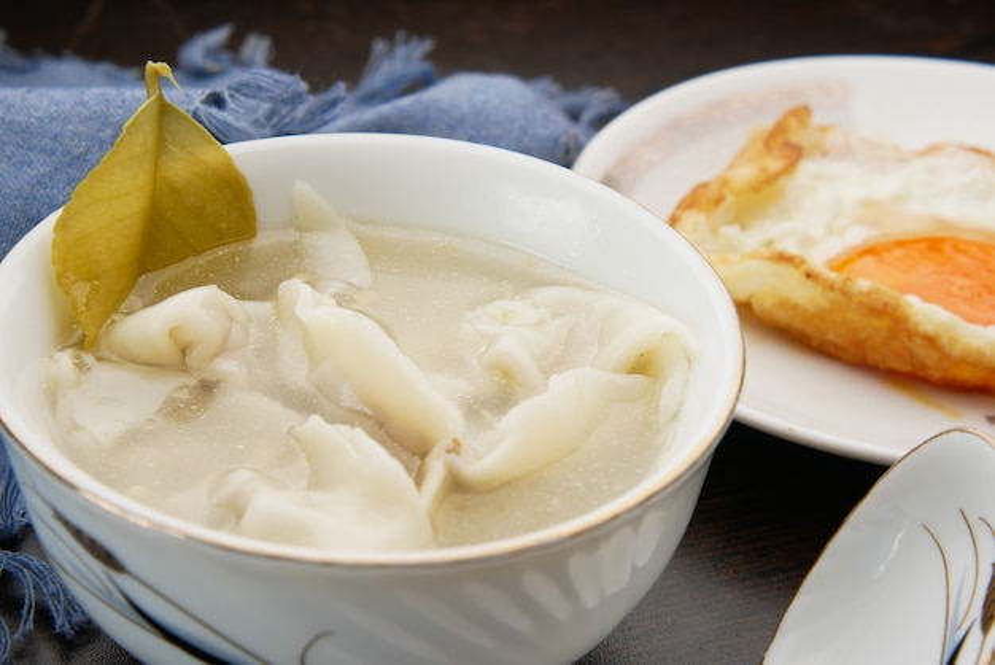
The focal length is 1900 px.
**Width of the dumpling at column 571, row 373 greater than 1 cm? Yes or no?**
Yes.

**How far is it from the green leaf at column 148, row 206 over to the dumpling at column 571, row 373? Roughly is fine. Answer in a sentence.**
The straight-line distance between the green leaf at column 148, row 206 and the dumpling at column 571, row 373 is 9 cm.

**Estimate depth: the green leaf at column 148, row 206. Roughly is fine. Answer in a sentence.**
From the viewpoint of this photo, the green leaf at column 148, row 206 is 36 cm away.

